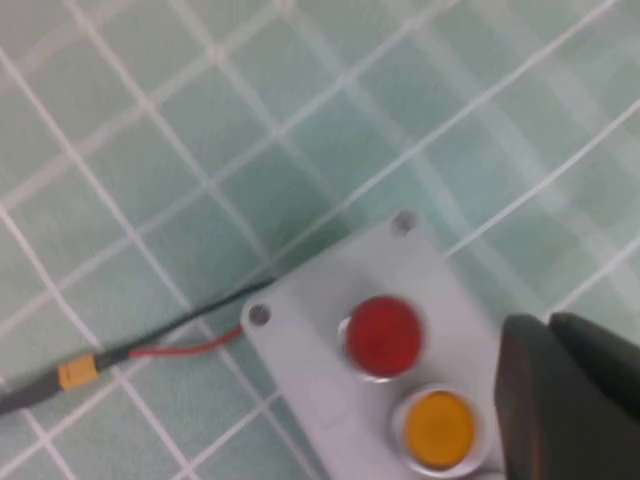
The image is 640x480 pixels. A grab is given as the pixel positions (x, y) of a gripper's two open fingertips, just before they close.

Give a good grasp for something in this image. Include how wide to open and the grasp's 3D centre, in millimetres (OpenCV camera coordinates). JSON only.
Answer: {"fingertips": [[365, 412], [393, 267]], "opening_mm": 49, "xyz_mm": [23, 31, 202]}

